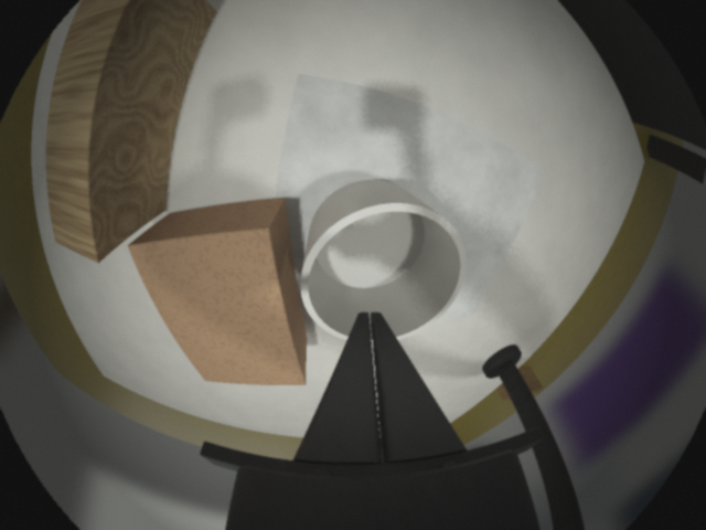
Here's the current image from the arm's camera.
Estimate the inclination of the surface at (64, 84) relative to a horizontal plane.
about 0°
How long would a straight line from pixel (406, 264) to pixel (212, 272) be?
about 7.0 inches
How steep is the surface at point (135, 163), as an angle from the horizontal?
about 90°
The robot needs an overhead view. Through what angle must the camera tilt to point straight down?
about 33°
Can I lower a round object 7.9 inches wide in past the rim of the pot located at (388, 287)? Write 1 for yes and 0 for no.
0
